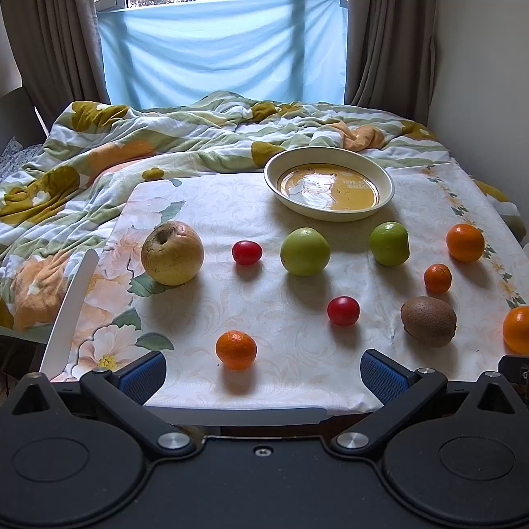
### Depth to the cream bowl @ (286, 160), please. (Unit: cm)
47.7

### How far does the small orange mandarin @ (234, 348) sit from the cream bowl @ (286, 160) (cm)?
34.7

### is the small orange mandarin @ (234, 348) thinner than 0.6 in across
no

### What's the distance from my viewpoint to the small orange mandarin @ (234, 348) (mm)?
257

